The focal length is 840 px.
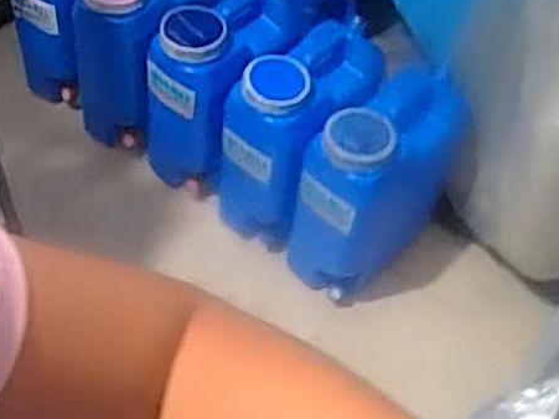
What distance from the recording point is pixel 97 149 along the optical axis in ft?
6.446

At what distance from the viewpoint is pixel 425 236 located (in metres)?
1.809

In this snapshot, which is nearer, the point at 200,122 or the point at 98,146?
the point at 200,122

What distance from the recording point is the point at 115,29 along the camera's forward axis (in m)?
1.638

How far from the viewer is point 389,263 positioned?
190.9cm

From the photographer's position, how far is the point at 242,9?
1.737 meters

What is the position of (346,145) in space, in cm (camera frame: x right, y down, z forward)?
(11.3, -10.8, 142.5)

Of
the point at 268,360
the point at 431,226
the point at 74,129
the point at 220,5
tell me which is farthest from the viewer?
the point at 74,129

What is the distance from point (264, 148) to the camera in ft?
5.059

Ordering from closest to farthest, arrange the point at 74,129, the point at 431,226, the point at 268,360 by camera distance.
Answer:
the point at 268,360 → the point at 431,226 → the point at 74,129

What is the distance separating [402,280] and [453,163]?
31.0 centimetres

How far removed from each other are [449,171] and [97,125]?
0.792 metres

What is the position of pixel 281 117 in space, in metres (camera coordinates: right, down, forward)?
(0.004, -0.163, 1.482)

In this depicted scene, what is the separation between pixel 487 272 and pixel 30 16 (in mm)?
1103

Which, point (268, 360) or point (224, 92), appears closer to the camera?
point (268, 360)

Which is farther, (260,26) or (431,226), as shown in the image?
(431,226)

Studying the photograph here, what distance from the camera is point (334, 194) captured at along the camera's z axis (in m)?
1.460

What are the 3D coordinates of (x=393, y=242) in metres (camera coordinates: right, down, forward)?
(0.253, 0.073, 1.883)

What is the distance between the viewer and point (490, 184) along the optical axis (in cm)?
161.8

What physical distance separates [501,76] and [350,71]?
0.277 meters

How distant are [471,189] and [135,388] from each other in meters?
1.427

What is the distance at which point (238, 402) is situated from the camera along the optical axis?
298mm

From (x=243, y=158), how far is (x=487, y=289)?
0.564 metres
